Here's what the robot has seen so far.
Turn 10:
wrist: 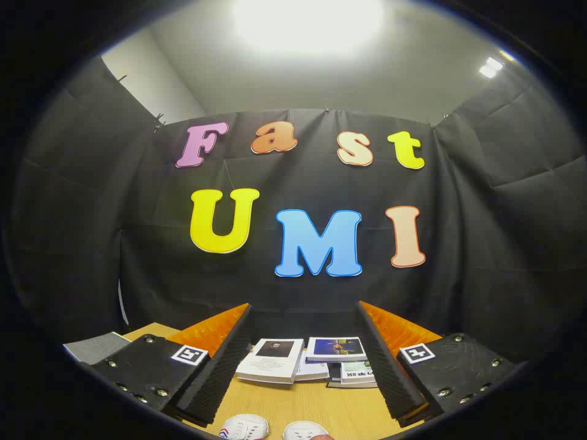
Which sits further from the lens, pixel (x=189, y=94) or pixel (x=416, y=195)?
pixel (x=189, y=94)
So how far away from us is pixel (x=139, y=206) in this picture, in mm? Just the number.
897
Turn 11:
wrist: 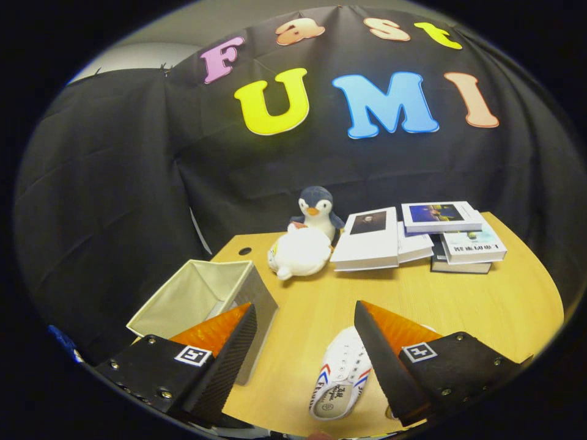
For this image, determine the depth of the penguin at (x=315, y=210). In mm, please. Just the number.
587
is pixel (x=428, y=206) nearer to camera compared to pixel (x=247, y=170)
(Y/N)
Y
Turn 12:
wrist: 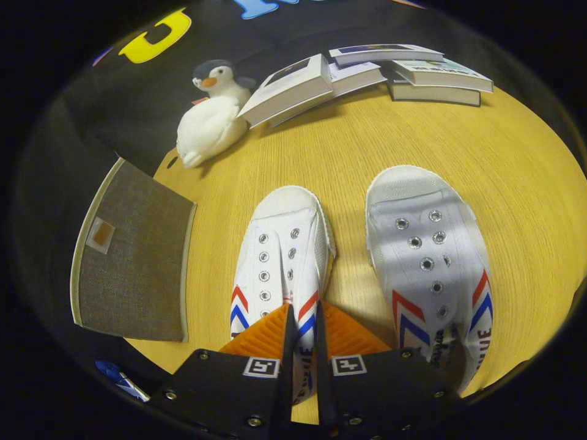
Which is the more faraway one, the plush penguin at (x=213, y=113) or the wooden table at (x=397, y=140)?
plush penguin
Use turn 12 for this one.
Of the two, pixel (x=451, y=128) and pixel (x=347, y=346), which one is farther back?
pixel (x=451, y=128)
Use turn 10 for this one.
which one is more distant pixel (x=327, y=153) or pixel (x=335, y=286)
pixel (x=327, y=153)
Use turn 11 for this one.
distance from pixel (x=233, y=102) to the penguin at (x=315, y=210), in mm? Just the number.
688
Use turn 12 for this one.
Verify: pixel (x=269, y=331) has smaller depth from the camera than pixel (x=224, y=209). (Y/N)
Y
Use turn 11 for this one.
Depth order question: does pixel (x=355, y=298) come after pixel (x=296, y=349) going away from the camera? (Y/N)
Y
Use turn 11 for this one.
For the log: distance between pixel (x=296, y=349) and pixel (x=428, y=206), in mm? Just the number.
594
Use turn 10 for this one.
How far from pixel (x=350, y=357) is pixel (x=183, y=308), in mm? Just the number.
749
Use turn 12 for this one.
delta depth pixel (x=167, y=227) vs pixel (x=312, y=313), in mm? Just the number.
144
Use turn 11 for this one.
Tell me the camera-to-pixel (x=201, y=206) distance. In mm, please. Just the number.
1058
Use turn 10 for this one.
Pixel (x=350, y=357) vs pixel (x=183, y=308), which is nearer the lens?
pixel (x=350, y=357)
